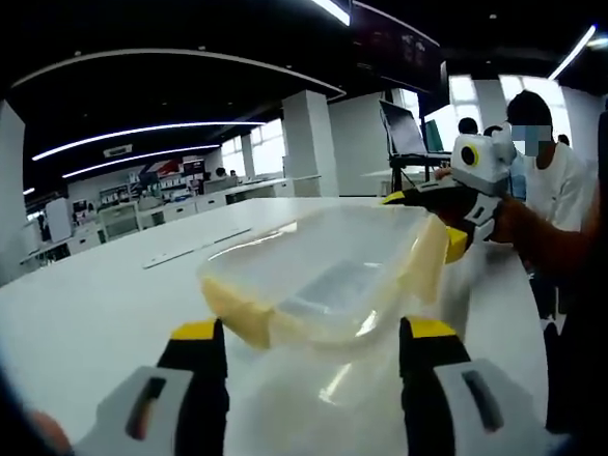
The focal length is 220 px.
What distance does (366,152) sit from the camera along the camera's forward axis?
15.316ft

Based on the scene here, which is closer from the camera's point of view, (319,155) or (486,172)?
(486,172)

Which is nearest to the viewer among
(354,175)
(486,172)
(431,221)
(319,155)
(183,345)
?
(183,345)

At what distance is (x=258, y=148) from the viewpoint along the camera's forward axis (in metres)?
5.693

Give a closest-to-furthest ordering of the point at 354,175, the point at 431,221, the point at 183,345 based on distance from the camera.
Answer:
1. the point at 183,345
2. the point at 431,221
3. the point at 354,175

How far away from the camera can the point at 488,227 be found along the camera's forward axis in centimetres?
16.4

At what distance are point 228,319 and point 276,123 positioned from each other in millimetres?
5967

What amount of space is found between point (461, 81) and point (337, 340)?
520.5cm

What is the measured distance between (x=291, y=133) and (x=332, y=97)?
4.892 feet

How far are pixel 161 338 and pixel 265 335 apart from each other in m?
0.163

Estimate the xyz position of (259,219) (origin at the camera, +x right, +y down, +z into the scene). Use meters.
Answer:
(-0.137, -0.027, 0.672)

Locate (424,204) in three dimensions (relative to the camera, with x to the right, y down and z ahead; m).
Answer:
(0.154, -0.029, 0.249)

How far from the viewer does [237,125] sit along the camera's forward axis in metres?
5.397

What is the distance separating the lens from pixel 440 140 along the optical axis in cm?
127.9

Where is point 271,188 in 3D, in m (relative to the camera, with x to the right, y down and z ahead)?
(-0.471, -0.572, 3.089)

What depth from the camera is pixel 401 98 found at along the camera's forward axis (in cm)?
383.4

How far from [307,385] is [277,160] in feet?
18.997

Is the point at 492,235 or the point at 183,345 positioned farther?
the point at 492,235

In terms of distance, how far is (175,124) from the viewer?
409.2 centimetres

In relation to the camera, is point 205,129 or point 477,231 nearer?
point 477,231

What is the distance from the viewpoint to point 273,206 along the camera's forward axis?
863 mm

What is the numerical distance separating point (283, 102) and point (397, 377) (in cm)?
508.6

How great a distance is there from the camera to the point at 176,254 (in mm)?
426
